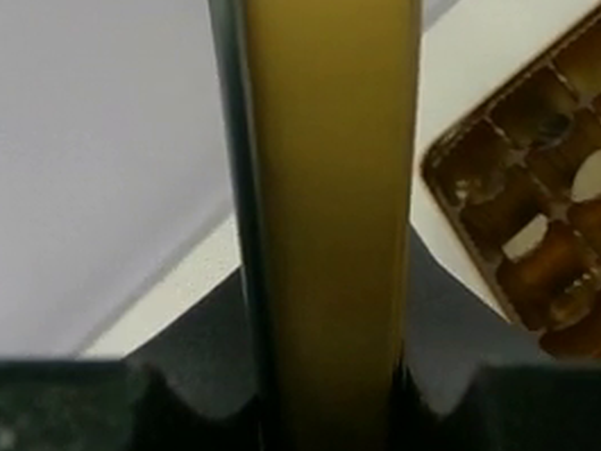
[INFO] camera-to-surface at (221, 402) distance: 7.3 cm
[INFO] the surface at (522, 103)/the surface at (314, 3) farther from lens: the surface at (522, 103)
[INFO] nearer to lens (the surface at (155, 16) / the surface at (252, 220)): the surface at (252, 220)
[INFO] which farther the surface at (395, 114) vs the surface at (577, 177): the surface at (577, 177)
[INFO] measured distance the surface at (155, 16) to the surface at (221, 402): 51.9 cm
